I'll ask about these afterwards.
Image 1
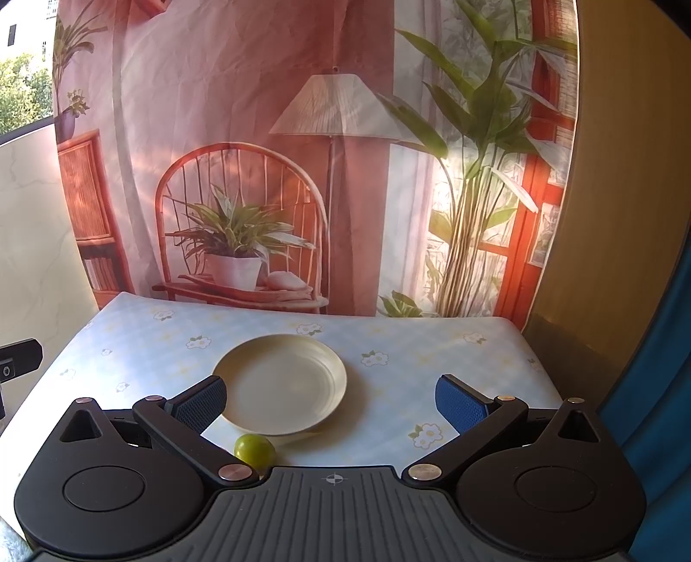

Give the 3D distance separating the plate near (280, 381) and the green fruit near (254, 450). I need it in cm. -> 14.7 centimetres
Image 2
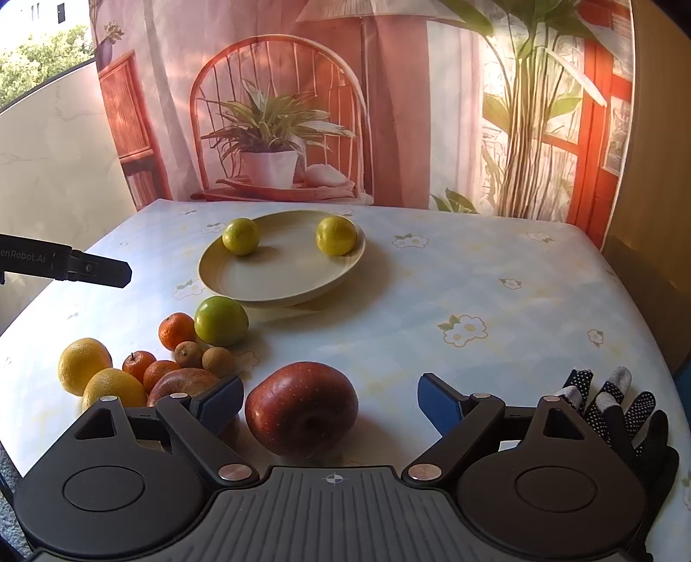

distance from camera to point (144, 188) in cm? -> 77.4 centimetres
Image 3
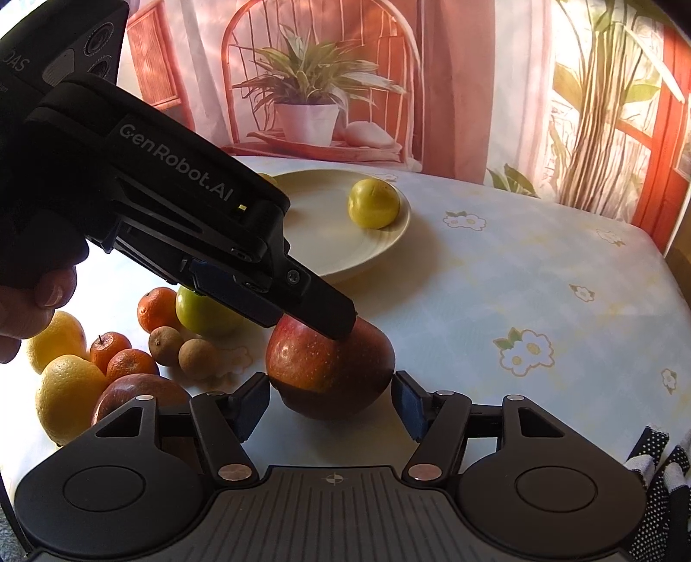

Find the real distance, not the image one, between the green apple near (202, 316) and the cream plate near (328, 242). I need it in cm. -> 13.3 centimetres
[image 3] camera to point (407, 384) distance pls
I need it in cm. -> 11.5 centimetres
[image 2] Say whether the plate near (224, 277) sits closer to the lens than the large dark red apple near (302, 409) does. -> no
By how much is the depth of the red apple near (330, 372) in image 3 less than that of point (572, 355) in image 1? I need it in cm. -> 51.6 centimetres
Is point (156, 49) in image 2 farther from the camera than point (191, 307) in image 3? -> yes
